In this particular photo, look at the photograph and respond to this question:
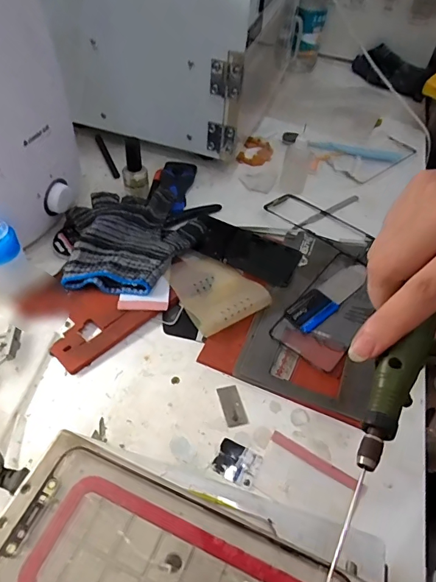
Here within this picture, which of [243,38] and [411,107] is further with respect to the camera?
[411,107]

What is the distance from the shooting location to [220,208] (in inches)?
21.64

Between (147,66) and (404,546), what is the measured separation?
1.880 feet

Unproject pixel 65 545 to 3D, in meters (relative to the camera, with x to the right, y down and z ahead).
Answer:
(-0.064, 0.107, 0.180)

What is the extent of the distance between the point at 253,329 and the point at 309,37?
63.3cm

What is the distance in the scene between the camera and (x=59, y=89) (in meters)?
0.453

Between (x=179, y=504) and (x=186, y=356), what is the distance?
22.7cm

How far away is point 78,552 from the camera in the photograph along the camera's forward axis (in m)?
0.179

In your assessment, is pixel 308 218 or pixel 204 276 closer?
pixel 204 276

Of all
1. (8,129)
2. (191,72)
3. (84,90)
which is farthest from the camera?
(84,90)

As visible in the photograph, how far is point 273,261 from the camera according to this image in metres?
0.488

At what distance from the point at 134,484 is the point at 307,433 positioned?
215 mm

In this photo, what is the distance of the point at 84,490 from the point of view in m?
0.192

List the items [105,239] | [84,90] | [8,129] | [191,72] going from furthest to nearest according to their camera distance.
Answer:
[84,90], [191,72], [105,239], [8,129]

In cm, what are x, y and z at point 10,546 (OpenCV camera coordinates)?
(-8.5, 10.5, 17.6)

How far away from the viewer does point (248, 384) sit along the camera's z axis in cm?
39.8

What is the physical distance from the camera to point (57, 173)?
46.9 cm

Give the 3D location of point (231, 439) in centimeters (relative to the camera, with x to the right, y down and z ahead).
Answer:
(1.1, 12.7, 36.7)

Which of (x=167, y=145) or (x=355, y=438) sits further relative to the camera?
(x=167, y=145)

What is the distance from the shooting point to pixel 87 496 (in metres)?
0.191

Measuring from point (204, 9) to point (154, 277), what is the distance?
0.294 metres

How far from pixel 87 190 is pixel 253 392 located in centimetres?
36.7

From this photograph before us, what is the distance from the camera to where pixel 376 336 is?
8.25 inches
